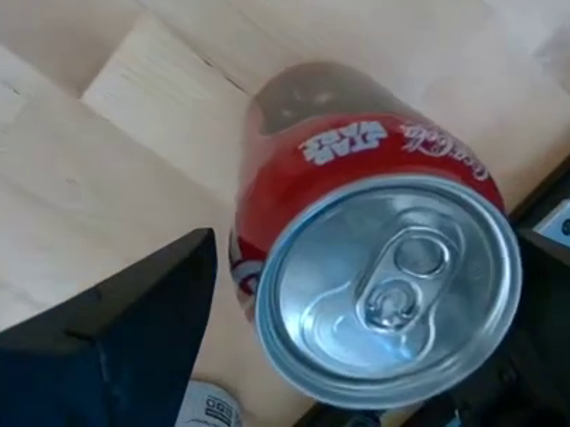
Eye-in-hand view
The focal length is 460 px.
At what distance from the camera does the red Coca-Cola can @ <382, 270> appear? Round it. -> 8 cm
